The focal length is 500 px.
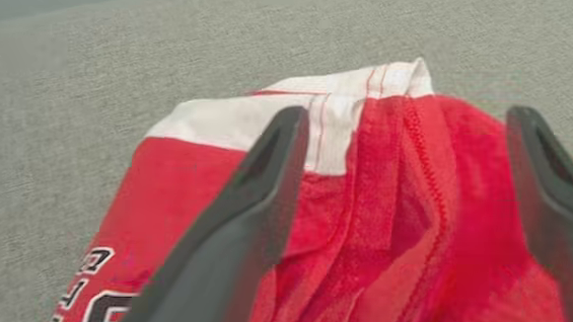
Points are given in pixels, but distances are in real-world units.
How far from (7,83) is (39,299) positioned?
132 millimetres

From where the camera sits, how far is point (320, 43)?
0.310m

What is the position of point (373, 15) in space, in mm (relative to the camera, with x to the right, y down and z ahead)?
(59, -100, 330)

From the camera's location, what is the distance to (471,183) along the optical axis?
17.1 cm

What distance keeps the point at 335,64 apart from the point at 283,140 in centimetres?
21.2

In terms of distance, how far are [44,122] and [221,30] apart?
0.365 ft

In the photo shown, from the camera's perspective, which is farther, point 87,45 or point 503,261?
point 87,45

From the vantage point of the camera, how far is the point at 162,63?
30.2 cm

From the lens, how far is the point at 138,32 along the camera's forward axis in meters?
0.324

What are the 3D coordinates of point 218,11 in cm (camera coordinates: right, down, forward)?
(-4.5, -10.1, 33.8)

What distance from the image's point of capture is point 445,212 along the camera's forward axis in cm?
15.7

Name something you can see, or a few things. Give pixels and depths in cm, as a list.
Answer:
- red cloth (371,293): 15.5 cm

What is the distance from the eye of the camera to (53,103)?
0.925 ft

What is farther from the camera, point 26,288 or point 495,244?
point 26,288

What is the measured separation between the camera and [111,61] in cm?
30.5

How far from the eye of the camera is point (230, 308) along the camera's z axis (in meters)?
0.074

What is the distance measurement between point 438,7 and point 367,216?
0.229 metres
